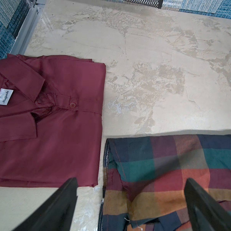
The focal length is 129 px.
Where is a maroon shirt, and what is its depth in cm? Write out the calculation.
Location: (43, 130)
Edge pixels: (33, 187), (35, 57)
Size in pixels = sqrt((35 - 33)^2 + (187 - 57)^2) = 130 px
True size: about 24.9 cm
Distance = focal length * true size / size in pixels = 129 * 24.9 / 130 = 24.7 cm
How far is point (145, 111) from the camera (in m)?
0.308
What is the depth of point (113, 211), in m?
0.228
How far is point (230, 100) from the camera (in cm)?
33.9
